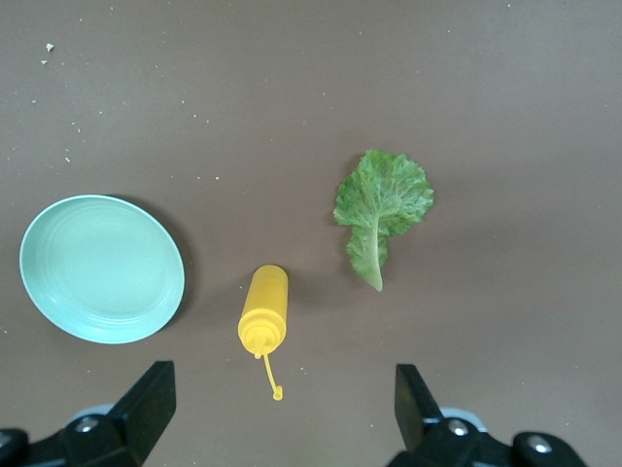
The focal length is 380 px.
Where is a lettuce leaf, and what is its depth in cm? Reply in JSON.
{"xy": [382, 206], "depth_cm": 46.4}
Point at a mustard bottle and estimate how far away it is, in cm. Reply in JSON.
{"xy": [263, 311], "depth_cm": 36.4}
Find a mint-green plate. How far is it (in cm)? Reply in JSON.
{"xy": [100, 269], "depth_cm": 48.4}
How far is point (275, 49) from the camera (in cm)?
42.6
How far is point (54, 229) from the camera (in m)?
0.459
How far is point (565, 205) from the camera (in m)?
0.493
